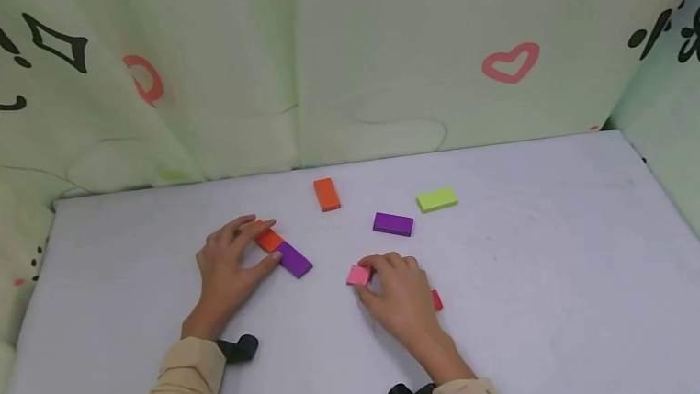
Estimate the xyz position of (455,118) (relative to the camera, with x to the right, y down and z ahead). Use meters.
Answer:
(0.172, -0.143, 0.726)

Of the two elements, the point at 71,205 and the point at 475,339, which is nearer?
the point at 475,339

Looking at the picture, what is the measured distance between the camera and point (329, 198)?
72.3cm

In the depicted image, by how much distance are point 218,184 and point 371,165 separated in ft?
0.87

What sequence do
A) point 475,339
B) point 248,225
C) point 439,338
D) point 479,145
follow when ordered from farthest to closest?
point 479,145
point 248,225
point 475,339
point 439,338

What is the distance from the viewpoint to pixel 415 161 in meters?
0.79

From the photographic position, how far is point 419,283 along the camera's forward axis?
60.3 centimetres

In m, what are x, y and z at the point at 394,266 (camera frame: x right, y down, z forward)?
(0.059, 0.104, 0.611)

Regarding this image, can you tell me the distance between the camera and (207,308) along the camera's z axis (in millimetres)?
586

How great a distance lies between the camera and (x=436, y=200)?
28.71 inches

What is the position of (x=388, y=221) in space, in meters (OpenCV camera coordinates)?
(0.060, 0.042, 0.701)

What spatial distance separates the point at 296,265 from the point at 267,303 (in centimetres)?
7.0

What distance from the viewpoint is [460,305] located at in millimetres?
647

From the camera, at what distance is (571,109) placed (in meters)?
0.74

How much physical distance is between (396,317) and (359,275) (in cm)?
11.7

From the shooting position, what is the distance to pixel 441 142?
77.0cm

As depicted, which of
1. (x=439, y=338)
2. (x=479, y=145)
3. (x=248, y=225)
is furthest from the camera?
(x=479, y=145)

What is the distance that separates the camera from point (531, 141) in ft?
2.66

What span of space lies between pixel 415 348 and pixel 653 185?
519mm

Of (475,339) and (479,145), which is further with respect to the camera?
(479,145)

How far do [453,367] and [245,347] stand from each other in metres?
0.26

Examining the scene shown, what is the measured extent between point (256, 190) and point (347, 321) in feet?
0.93

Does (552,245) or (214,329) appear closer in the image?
(214,329)
